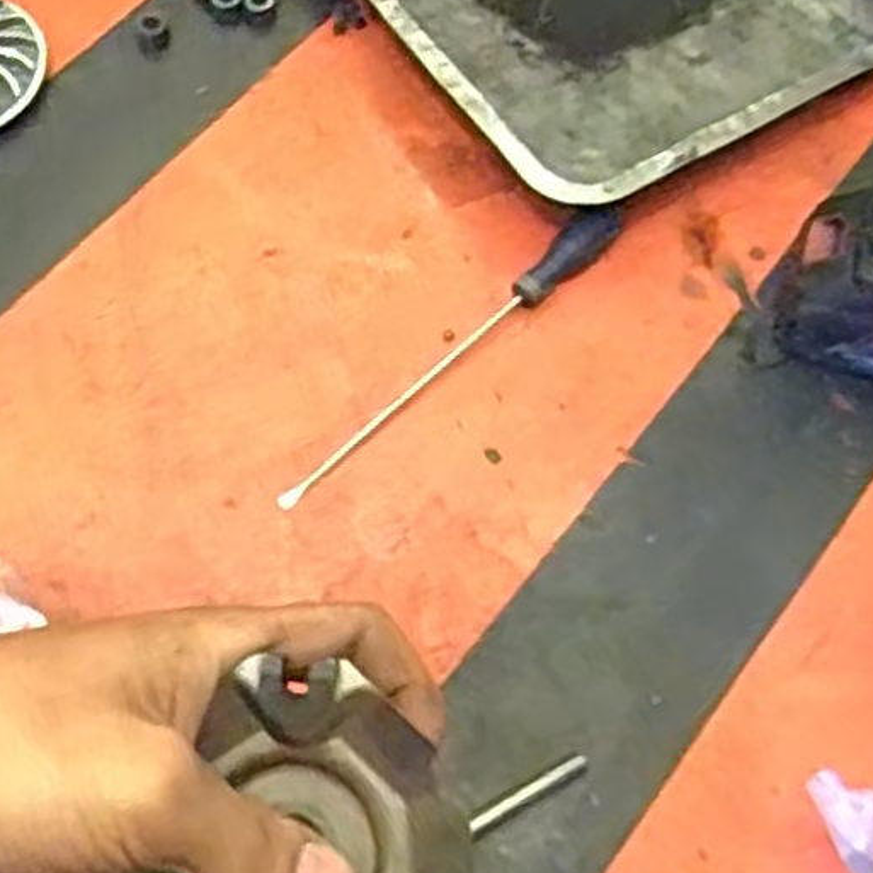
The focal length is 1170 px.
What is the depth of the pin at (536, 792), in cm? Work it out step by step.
Endpoints: (469, 830), (586, 757)
Actual size ≈ 6.1 cm
Size in the image = √((586 - 469)² + (830 - 757)²) = 138 px
Depth = focal length · actual size / size in the image = 1170 · 6.1 / 138 = 51.7 cm
